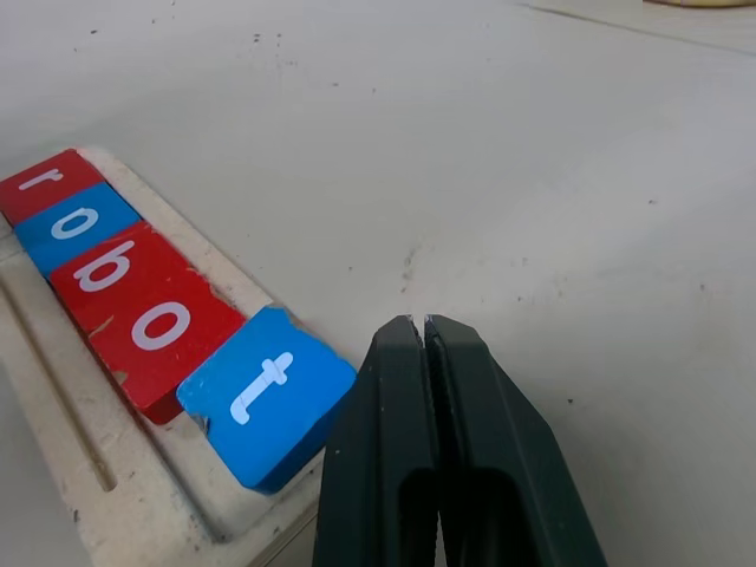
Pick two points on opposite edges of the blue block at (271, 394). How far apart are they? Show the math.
Real span ≈ 3.1 cm
Opposite edges: (216, 450), (322, 344)
Apparent span = √((322 − 216)² + (450 − 344)²) = 150 px
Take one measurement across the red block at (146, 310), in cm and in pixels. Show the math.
Real span ≈ 3.3 cm
Opposite edges: (100, 358), (191, 265)
Apparent span = √((191 − 100)² + (358 − 265)²) = 130 px
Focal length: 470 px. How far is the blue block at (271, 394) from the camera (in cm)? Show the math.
Distance from the camera = focal length × real span / apparent span = 470 × 3.1 / 150 = 9.7 cm
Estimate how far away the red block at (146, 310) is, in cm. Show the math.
Distance from the camera = focal length × real span / apparent span = 470 × 3.3 / 130 = 11.9 cm
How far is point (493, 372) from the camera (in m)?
0.07
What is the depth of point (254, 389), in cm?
10.1
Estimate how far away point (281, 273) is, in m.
0.14
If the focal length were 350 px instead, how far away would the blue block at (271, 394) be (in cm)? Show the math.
Distance from the camera = focal length × real span / apparent span = 350 × 3.1 / 150 = 7.2 cm
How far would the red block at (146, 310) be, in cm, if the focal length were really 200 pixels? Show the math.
Distance from the camera = focal length × real span / apparent span = 200 × 3.3 / 130 = 5.1 cm
